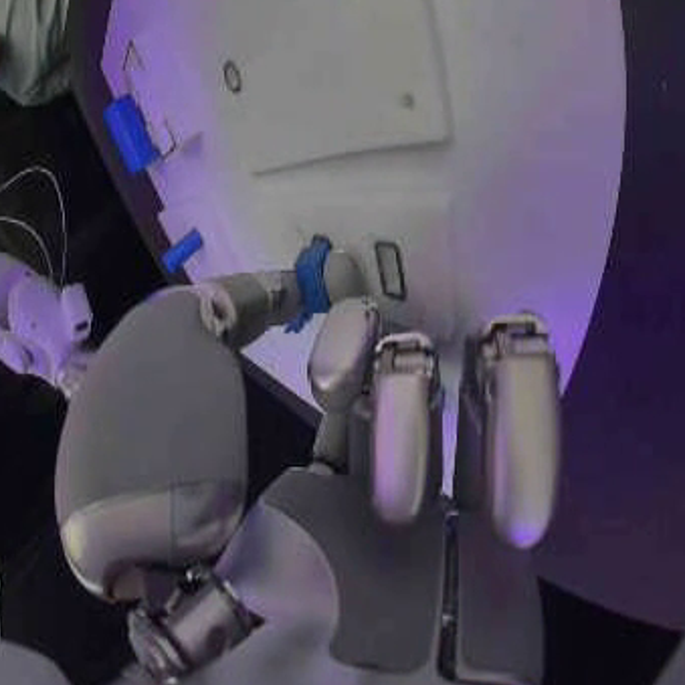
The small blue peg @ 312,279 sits 12.0 centimeters from the camera.
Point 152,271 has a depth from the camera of 58.7 centimeters.
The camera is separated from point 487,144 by 6.7 centimeters.
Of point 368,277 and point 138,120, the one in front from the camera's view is point 368,277.
